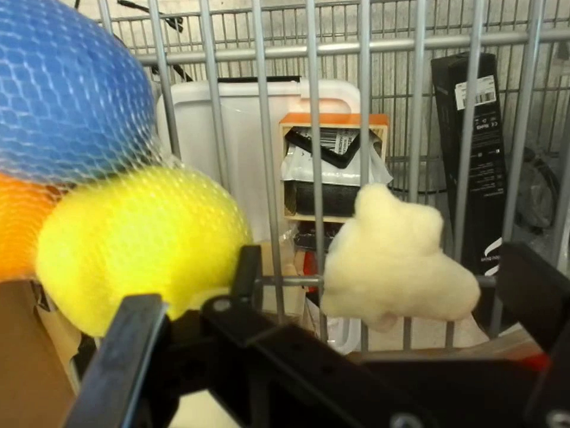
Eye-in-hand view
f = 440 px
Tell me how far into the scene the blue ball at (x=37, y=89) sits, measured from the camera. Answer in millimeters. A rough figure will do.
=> 129
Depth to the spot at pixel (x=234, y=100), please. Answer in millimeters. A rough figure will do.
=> 594
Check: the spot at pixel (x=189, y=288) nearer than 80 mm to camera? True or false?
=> False.
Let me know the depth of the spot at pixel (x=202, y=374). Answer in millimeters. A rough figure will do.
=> 117
